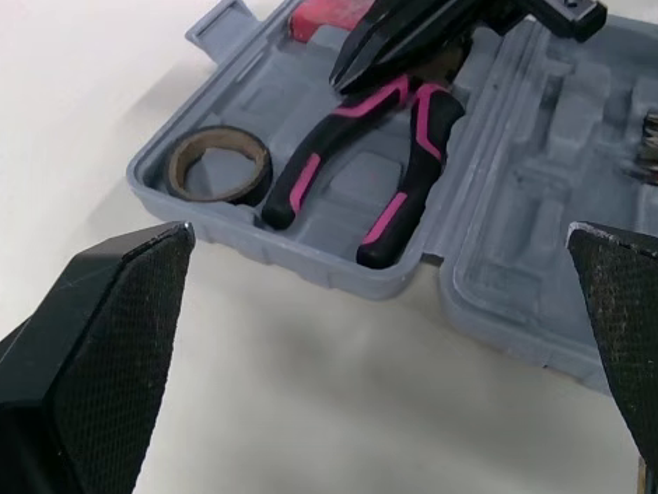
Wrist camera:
**What's the camera's distance to the tape roll?**
The camera's distance to the tape roll comes out to 0.240 metres.

**Width across the tape roll, please.**
To grasp the tape roll, the gripper must open about 0.044 metres.

